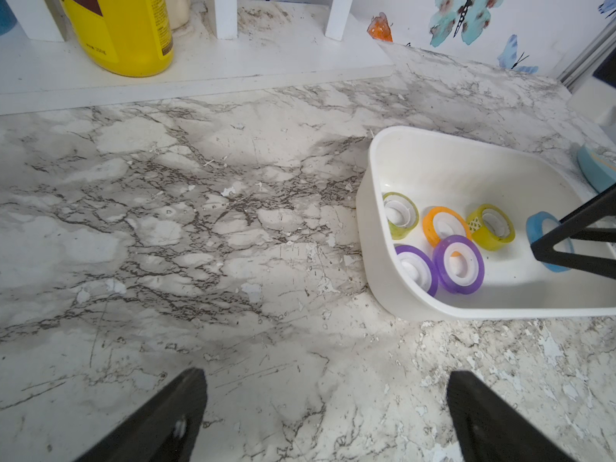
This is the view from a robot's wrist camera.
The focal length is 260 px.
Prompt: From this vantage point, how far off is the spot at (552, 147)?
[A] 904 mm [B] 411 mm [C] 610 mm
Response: [B]

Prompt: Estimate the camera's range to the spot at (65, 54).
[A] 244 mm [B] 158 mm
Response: [A]

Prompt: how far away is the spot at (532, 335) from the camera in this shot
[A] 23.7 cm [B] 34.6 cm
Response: [A]

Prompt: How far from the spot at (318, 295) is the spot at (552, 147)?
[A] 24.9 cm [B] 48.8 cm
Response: [B]

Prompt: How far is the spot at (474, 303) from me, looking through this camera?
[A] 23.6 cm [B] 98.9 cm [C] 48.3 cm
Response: [A]

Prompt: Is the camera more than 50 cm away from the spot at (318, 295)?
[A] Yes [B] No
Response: [B]

